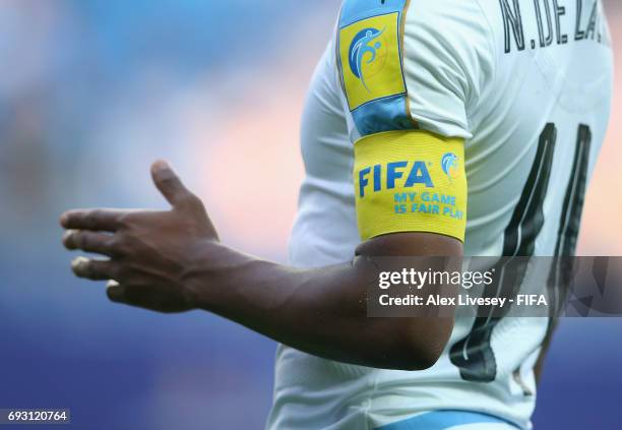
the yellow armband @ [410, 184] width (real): 0.12m
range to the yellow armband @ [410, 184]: 1.35m
